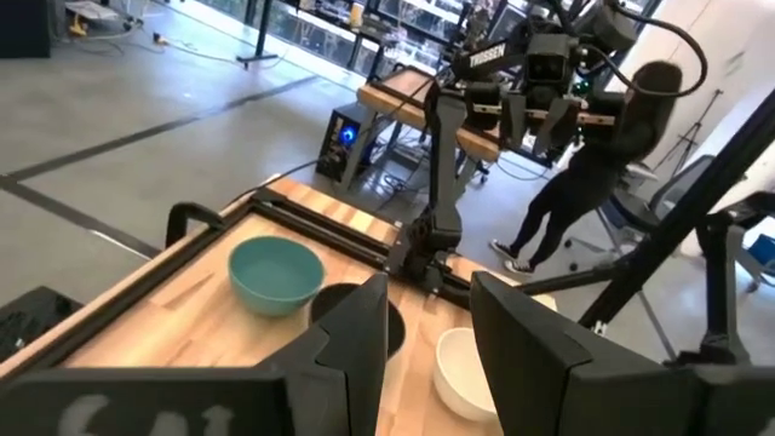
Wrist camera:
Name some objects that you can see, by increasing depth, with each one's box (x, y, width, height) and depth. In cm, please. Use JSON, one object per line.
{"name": "white bowl", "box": [434, 328, 62, 93], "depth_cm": 63.6}
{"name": "teal bowl", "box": [229, 236, 96, 81], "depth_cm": 65.9}
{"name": "black computer tower", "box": [316, 102, 75, 80], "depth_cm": 276.1}
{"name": "black office chair", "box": [564, 155, 149, 113], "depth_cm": 296.0}
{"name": "black tripod", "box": [656, 90, 67, 88], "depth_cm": 425.3}

